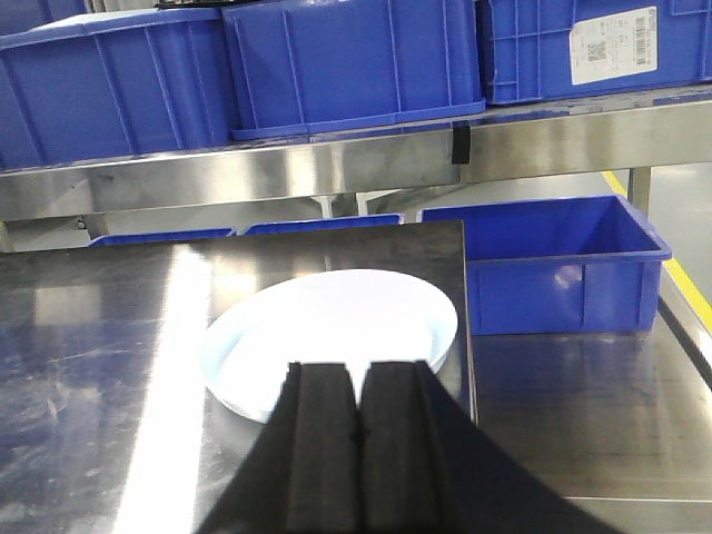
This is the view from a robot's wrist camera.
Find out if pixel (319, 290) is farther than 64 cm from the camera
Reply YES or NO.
NO.

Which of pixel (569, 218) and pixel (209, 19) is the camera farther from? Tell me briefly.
Of pixel (569, 218) and pixel (209, 19), the more remote from the camera is pixel (569, 218).

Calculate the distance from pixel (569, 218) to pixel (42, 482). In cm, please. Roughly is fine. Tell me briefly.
distance from pixel (569, 218) to pixel (42, 482) is roughly 112 cm

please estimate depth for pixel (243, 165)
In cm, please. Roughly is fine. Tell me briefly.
The distance between the lens and pixel (243, 165) is 61 cm.

